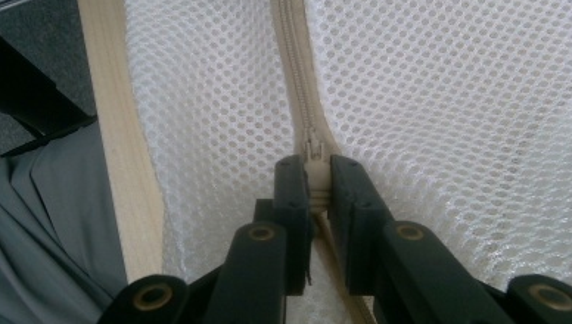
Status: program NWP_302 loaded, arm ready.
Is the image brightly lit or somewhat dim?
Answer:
Somewhat dim
What distance separates the zipper at (294, 58) from the spot at pixel (565, 16)? Tell me briefly.
Answer:
Around 4.5 in, point to point.
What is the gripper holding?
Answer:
A beige zipper pull
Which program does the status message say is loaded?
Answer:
NWP_302
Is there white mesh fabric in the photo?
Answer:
Yes, white mesh fabric covers much of the view.
